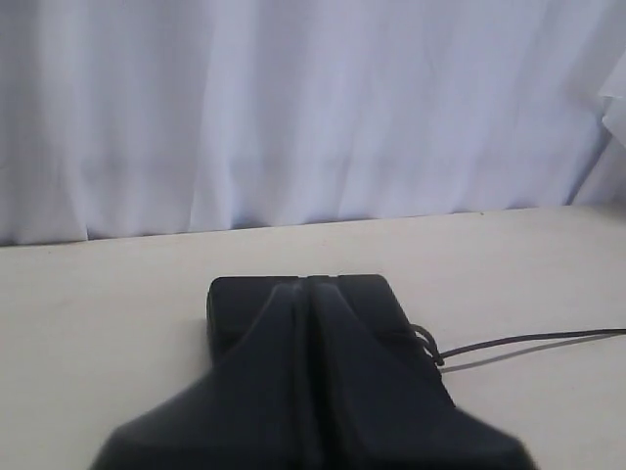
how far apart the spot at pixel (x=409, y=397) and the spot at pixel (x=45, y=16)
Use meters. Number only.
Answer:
0.552
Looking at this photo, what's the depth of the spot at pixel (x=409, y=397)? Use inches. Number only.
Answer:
2.7
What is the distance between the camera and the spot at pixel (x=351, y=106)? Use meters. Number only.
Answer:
0.712
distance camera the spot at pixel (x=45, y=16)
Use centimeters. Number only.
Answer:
48.8
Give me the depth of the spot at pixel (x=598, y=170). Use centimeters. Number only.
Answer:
107.6
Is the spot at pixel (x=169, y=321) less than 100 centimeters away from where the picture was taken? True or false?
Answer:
True.
